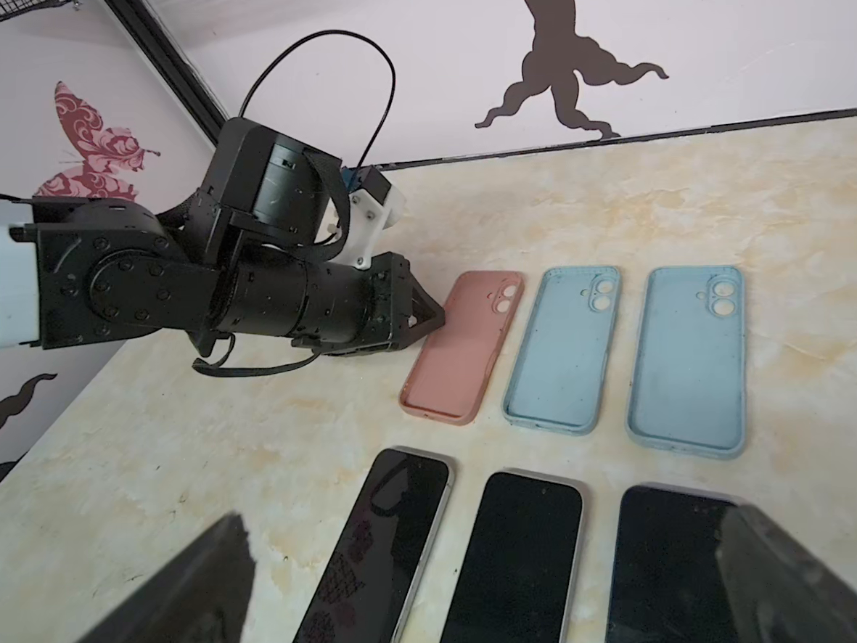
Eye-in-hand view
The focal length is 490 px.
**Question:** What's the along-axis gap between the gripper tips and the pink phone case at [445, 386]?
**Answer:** 26.9 centimeters in the pointing direction.

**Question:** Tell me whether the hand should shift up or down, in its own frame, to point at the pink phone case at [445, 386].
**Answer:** It's down in the gripper's frame.

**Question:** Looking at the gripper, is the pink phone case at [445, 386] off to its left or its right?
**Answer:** Left, as far as I can tell.

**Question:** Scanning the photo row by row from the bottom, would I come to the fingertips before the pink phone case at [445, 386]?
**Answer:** Yes.

